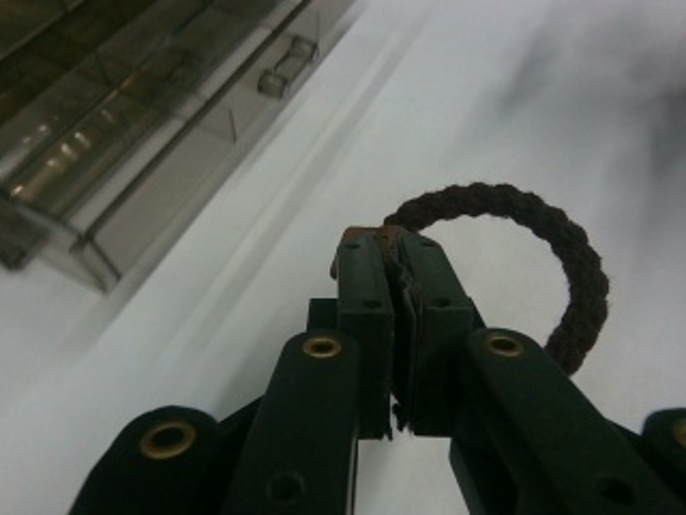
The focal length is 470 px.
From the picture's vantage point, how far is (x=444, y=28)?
0.949 feet

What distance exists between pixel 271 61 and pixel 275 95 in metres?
0.014

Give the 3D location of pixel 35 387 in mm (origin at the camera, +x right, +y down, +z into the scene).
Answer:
(-117, 49, 175)

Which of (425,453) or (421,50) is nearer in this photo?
(425,453)

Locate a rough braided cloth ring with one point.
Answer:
(539, 258)

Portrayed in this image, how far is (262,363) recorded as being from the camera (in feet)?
0.595

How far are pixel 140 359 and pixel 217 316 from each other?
33 mm

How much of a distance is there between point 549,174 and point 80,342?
0.226m

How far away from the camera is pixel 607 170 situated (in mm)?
233

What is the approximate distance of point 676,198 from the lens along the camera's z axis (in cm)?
22.5

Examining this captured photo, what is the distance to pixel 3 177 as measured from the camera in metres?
0.224

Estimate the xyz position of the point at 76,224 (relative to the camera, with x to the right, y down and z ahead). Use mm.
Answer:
(-121, -15, 210)

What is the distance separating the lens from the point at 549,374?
66 millimetres

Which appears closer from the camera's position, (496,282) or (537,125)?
(496,282)

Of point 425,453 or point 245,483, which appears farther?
point 425,453

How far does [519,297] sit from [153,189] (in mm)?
150

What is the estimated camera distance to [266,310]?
0.193 m

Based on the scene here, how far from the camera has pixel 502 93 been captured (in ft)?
0.854
